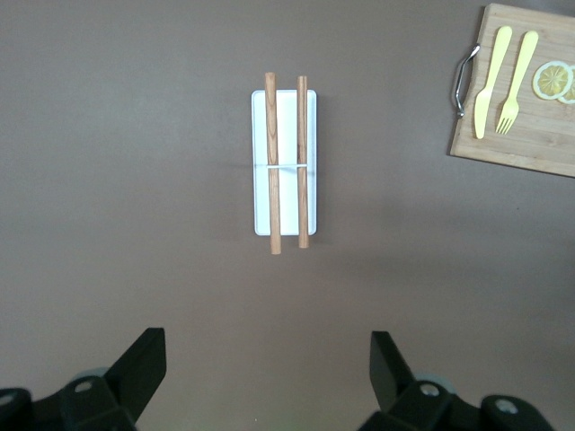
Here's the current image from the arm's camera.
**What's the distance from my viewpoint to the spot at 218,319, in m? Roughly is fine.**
0.64 m

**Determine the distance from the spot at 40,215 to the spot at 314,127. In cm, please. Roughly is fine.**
50 cm

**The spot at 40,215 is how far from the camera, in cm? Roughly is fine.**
60 cm

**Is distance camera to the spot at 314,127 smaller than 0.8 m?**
yes

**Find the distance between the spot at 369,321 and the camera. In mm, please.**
641 mm

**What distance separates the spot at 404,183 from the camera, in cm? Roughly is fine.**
60 cm

